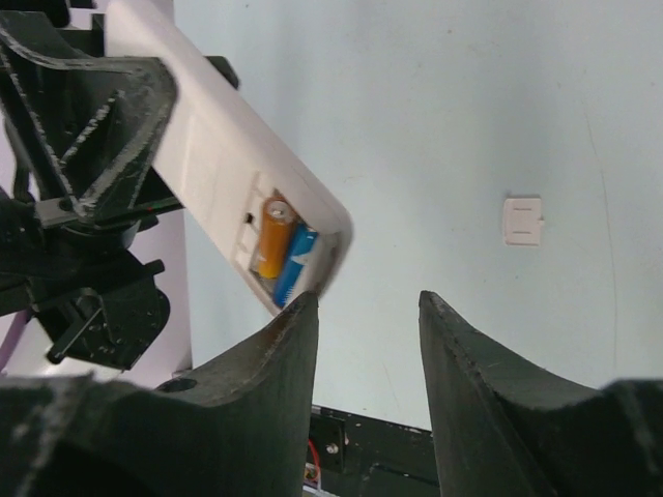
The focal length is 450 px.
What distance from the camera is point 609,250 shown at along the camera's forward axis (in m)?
0.387

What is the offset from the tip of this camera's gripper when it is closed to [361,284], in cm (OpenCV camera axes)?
(2.6, 2.8, 42.4)

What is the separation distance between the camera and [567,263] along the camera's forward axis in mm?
411

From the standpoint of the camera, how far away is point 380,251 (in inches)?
21.71

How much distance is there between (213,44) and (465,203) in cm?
52.2

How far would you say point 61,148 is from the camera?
0.199 metres

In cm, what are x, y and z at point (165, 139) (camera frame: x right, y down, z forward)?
(-6.1, -4.0, 17.1)

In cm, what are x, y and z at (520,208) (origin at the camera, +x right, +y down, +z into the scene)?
(19.2, -4.0, 43.7)

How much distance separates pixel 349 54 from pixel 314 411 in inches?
19.06

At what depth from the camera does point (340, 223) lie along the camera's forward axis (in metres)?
0.131

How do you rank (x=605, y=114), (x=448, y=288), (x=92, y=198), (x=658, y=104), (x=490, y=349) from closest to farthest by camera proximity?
1. (x=490, y=349)
2. (x=92, y=198)
3. (x=658, y=104)
4. (x=605, y=114)
5. (x=448, y=288)

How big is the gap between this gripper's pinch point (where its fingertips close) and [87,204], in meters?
0.124

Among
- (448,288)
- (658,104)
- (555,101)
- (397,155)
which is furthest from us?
(397,155)

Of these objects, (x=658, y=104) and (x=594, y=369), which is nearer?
(x=658, y=104)

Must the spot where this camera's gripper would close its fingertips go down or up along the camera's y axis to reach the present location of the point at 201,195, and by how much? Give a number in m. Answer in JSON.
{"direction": "up", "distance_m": 0.037}

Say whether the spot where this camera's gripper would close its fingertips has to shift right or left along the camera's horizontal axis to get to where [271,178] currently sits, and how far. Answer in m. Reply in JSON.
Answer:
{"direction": "left", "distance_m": 0.030}

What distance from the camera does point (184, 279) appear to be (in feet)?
2.882

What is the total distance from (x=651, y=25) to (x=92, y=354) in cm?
51.1

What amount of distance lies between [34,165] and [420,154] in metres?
0.390

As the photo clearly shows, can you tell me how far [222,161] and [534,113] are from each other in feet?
1.243

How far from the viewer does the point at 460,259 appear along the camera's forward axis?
19.01 inches

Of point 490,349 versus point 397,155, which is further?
point 397,155

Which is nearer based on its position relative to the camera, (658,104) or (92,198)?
(92,198)

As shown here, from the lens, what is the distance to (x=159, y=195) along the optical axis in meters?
0.217

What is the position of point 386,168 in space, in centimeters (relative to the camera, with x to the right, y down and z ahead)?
(6.8, -9.8, 54.1)

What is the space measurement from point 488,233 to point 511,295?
2.73 inches

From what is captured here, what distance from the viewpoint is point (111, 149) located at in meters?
0.190
